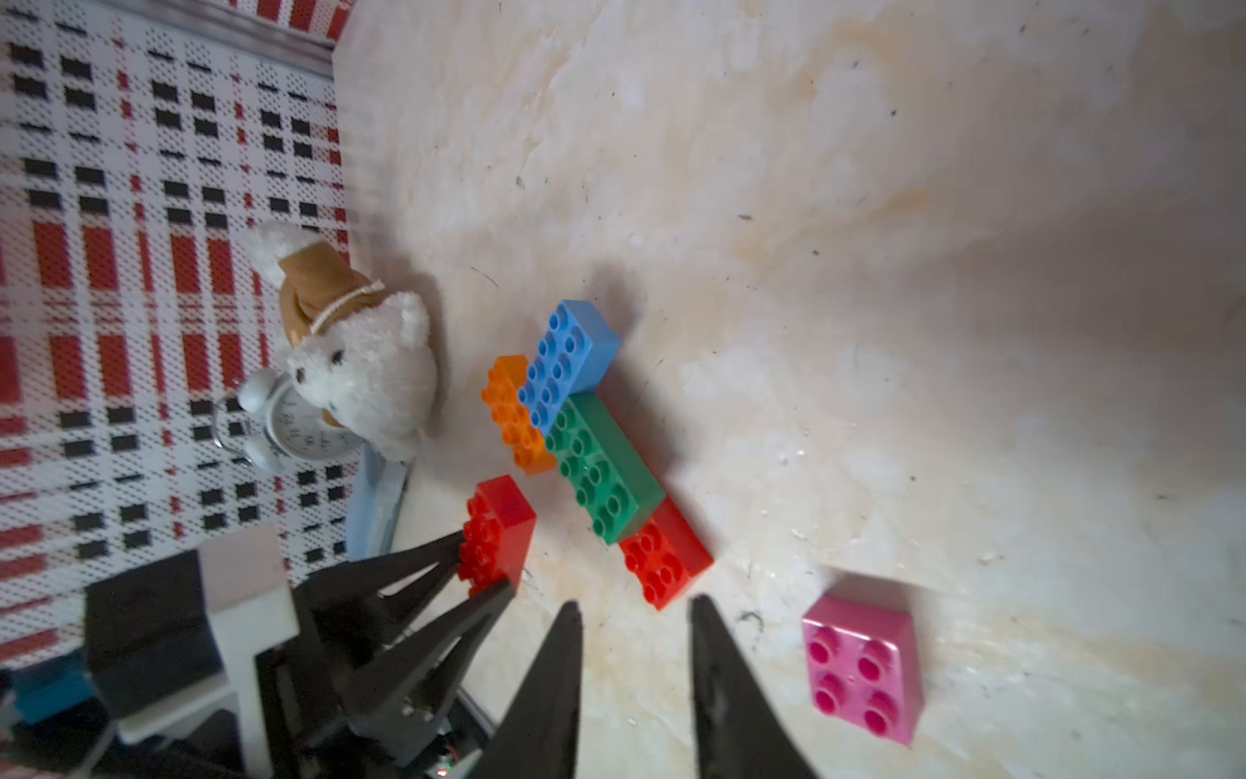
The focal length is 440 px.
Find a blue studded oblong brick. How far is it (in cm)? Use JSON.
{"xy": [577, 347], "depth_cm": 20.5}
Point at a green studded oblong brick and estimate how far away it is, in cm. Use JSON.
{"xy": [620, 493], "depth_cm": 19.6}
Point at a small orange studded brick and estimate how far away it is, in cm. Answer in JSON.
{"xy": [508, 374], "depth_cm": 25.5}
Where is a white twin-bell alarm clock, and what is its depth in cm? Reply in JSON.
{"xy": [296, 436], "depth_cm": 50.7}
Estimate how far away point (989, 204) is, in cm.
12.9
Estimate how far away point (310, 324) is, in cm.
41.9
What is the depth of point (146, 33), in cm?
52.6
